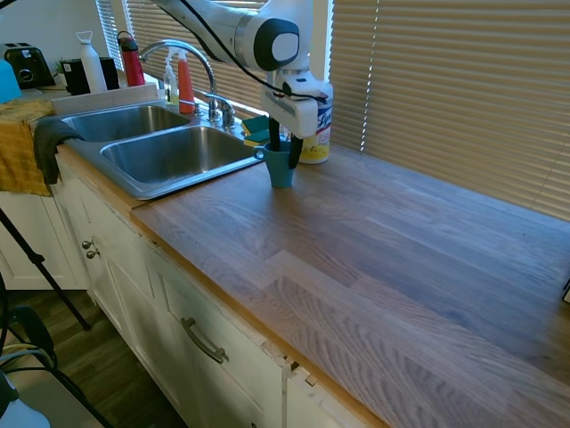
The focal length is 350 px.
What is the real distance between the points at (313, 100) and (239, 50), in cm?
17.0
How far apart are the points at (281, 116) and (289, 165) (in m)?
0.109
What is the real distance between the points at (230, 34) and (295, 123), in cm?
20.1
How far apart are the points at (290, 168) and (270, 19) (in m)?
0.313
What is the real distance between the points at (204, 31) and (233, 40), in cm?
6.3
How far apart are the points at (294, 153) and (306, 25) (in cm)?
25.0
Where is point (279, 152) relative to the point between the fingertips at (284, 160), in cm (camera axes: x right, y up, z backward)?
-1.3, 2.4, -2.9
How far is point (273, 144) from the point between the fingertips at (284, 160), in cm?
4.8
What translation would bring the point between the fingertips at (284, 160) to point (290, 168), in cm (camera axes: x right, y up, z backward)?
1.4, -2.5, 4.1
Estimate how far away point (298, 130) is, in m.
0.702
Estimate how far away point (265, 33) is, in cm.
57.3
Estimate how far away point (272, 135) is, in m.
0.845
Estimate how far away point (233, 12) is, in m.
0.608
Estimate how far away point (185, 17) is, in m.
0.574
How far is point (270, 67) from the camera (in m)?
0.613
